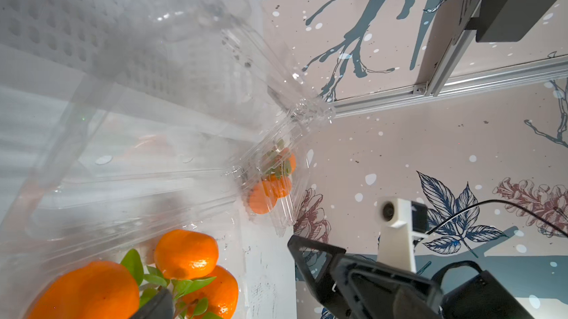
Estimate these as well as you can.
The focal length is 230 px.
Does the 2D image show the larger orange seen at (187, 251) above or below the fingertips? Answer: The larger orange seen at (187, 251) appears above the fingertips in the 2D image.
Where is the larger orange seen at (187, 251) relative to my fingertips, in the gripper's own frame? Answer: Move the gripper 9.0 cm left, 7.3 cm down and 9.5 cm forward.
